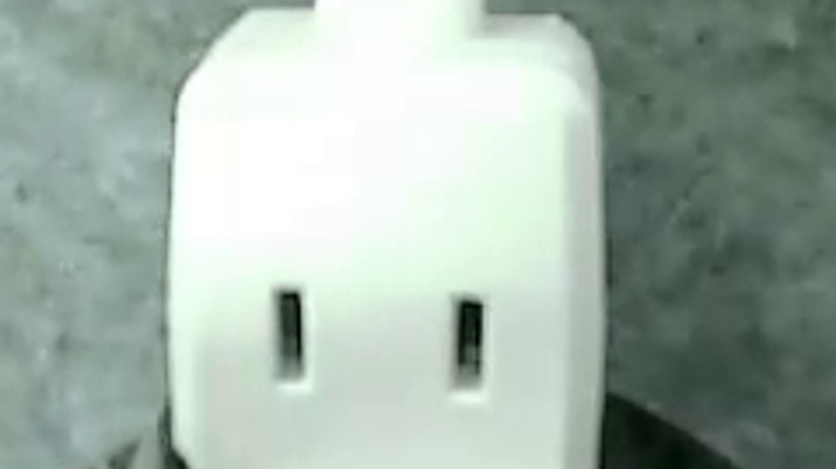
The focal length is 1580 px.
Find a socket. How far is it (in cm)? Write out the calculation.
Position in the image: (386, 355)
Edge pixels: (169, 310), (603, 323)
Size in the image = √((603 − 169)² + (323 − 310)²) = 434 px
Physical size ≈ 3.0 cm
Depth = focal length × physical size ÷ size in the image = 1580 × 3.0 ÷ 434 = 10.9 cm
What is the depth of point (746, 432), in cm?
14.5
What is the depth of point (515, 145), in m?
0.106
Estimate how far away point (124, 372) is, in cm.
14.3
